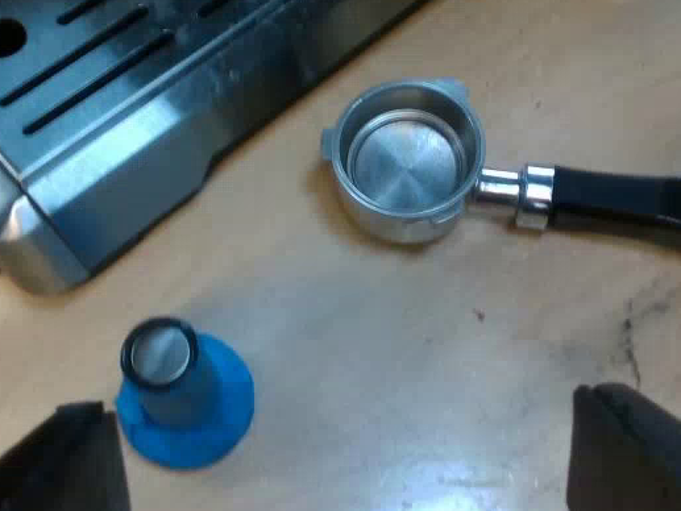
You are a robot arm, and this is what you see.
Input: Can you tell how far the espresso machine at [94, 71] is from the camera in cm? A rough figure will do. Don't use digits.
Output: thirty centimetres
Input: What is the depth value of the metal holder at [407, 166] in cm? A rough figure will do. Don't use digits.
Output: thirty-three centimetres
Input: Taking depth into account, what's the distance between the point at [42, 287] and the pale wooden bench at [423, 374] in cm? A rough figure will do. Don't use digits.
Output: fifteen centimetres
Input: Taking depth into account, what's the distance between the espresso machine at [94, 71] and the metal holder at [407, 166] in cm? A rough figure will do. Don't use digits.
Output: thirteen centimetres
